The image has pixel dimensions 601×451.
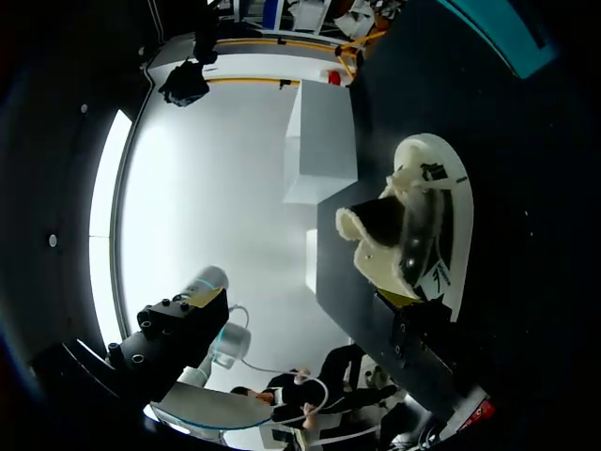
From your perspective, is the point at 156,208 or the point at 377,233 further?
the point at 156,208

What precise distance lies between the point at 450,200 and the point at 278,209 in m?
1.528

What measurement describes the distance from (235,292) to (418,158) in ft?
5.273

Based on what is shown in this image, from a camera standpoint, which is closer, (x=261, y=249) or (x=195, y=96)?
(x=195, y=96)

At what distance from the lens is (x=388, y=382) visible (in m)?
1.128

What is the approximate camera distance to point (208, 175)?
1532mm

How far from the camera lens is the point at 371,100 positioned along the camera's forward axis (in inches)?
14.10

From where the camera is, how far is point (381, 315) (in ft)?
0.309

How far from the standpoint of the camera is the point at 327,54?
156.3 cm

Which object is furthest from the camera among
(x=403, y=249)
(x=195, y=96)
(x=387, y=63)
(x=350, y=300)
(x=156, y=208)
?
(x=156, y=208)

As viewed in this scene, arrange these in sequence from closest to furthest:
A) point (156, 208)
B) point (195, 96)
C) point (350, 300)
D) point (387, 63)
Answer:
1. point (387, 63)
2. point (350, 300)
3. point (195, 96)
4. point (156, 208)

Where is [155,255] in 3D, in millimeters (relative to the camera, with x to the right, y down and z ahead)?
(-1274, 275, 1375)

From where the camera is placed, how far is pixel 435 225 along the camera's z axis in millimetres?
157

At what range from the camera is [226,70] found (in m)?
1.569

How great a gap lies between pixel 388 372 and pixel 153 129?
7.895 ft

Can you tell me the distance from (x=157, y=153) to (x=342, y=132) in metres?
1.839

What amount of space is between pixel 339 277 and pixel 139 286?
5.967 ft

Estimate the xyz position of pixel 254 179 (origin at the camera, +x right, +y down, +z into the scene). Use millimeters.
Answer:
(-400, -366, 1610)

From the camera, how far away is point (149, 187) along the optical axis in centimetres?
141.1

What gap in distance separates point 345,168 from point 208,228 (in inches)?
54.04

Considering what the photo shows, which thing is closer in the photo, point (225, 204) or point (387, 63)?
point (387, 63)

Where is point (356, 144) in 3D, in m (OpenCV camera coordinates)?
(0.135, -0.196, 0.450)

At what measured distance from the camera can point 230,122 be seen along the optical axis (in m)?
1.600
